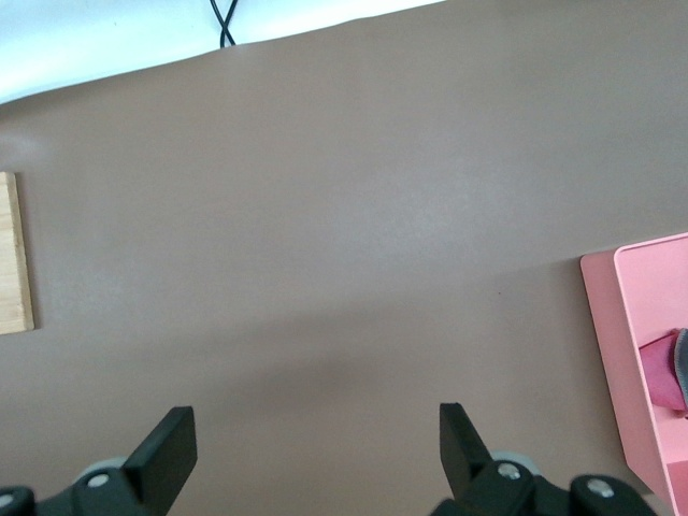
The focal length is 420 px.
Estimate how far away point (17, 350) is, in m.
0.623
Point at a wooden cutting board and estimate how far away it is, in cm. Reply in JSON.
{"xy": [15, 298], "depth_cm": 60.7}
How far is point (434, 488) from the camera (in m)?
0.581
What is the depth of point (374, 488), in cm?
58.6
